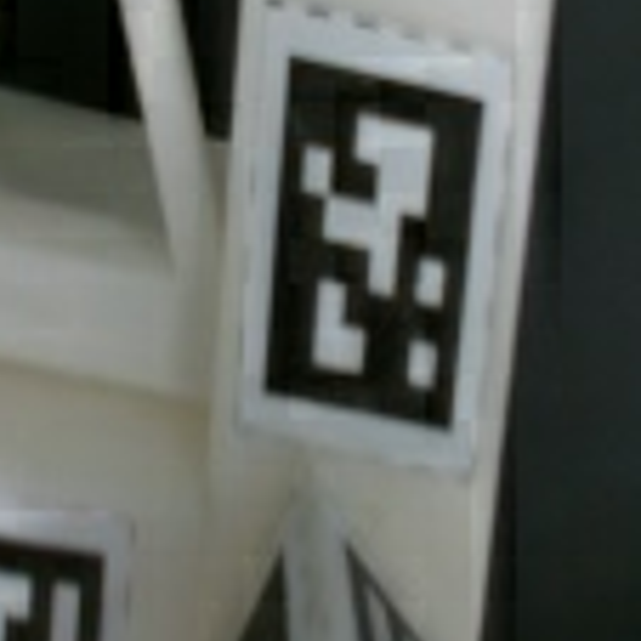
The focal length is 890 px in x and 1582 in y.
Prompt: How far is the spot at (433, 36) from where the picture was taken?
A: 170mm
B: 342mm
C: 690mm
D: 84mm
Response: D

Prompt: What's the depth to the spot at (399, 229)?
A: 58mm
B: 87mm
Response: B

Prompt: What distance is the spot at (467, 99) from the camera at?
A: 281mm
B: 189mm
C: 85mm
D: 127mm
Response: C

